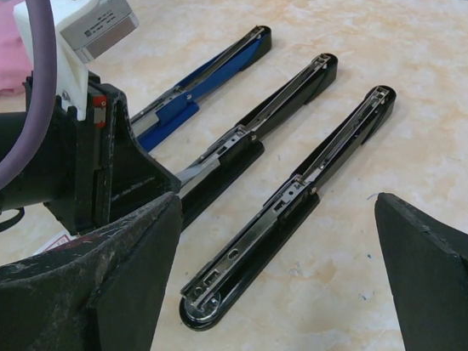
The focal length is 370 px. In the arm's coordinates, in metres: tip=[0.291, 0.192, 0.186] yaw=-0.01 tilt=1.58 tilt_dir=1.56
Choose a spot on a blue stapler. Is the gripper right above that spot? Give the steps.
Blue stapler: pixel (174, 108)
Spot straight below the gripper: (310, 323)
Gap right in the image ≈ -0.143 m
Gap up in the image ≈ 0.222 m
Image right, in the arm's axes = (cos(yaw), sin(yaw)) = (cos(-0.01), sin(-0.01)) = (1.000, -0.010)
Image up, in the arm's axes = (-sin(yaw), cos(yaw)) = (0.010, 1.000)
Move = gap right * image right + gap up * image up = -0.143 * (1.000, -0.010) + 0.222 * (0.010, 1.000) = (-0.141, 0.223) m
New position = tip + move = (0.291, 0.192) + (-0.141, 0.223) = (0.150, 0.415) m
Distance to move = sqrt((-0.141)^2 + 0.223^2) = 0.264 m
Lined up (within 0.02 m)? 0.264 >= 0.02, so no
